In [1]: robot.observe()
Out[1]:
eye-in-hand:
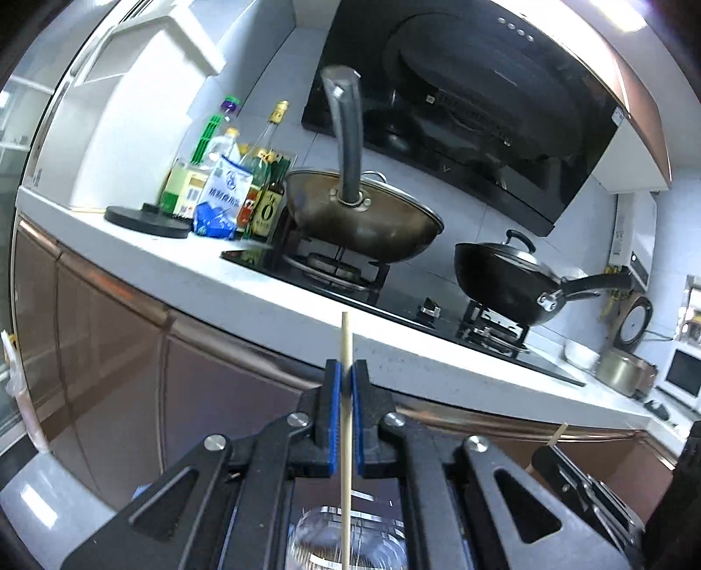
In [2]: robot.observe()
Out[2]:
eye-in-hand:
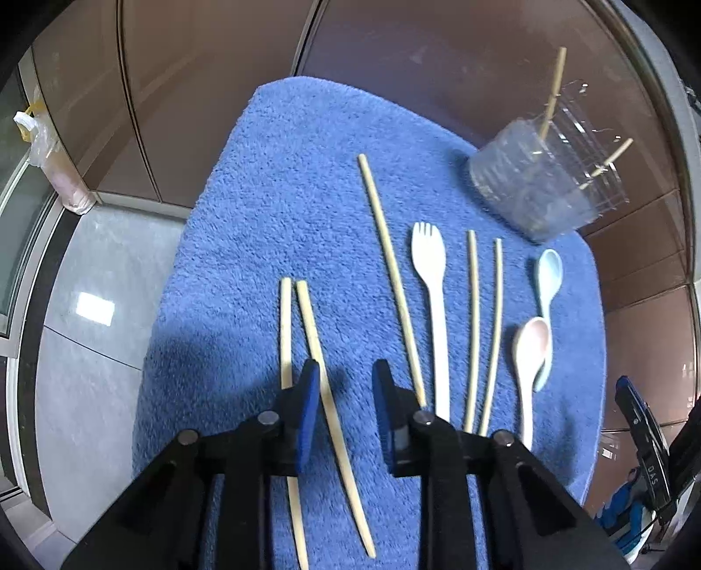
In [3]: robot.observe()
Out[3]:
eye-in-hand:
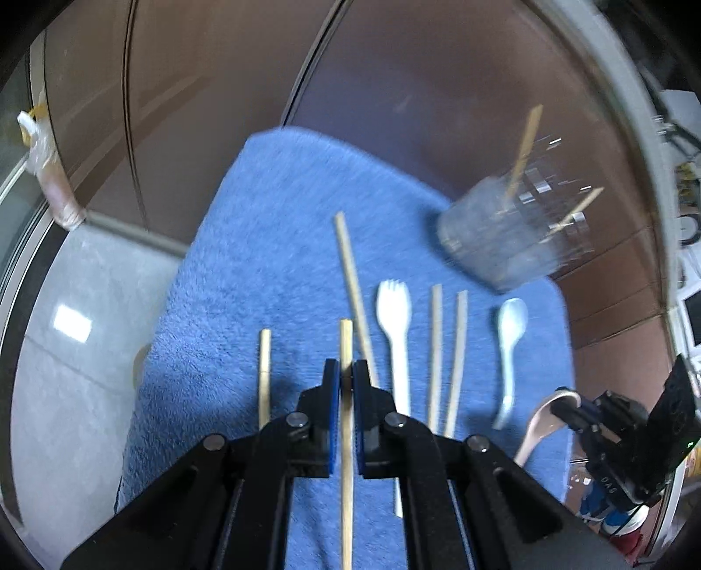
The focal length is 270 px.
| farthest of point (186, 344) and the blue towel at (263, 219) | The blue towel at (263, 219). |
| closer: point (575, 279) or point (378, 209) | Point (378, 209). |
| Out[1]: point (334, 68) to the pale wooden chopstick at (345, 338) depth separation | 2.3 cm. |
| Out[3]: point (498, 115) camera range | 20.7 cm. |
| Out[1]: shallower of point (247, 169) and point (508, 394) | Point (508, 394). |
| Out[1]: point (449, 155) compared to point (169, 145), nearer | Point (169, 145). |
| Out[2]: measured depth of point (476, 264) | 20.2 cm. |
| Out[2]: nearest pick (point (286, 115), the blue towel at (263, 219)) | The blue towel at (263, 219). |
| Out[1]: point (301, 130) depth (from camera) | 70.8 cm. |
